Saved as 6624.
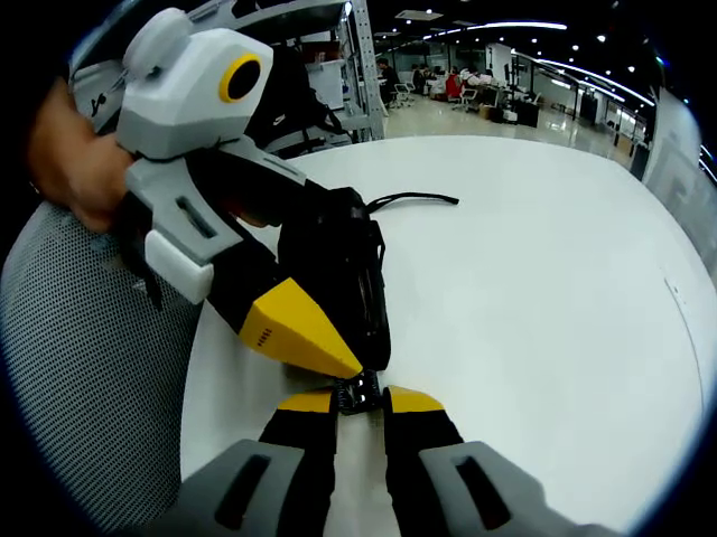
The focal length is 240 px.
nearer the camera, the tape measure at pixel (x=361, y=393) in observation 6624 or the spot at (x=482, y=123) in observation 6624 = tape measure at pixel (x=361, y=393) in observation 6624
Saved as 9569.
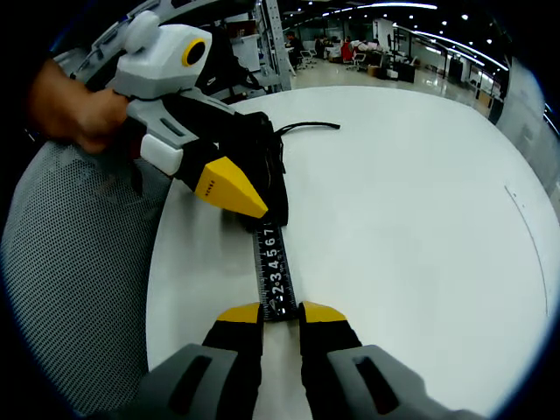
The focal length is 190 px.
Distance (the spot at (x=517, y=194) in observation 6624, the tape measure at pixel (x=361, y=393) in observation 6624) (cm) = 28.9
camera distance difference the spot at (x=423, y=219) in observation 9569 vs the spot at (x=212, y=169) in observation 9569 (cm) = 4.5
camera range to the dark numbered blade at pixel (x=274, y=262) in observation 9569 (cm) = 13.6
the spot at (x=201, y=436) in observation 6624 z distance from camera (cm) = 10.7
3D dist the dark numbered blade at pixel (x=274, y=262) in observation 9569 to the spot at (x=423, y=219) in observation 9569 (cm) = 15.4
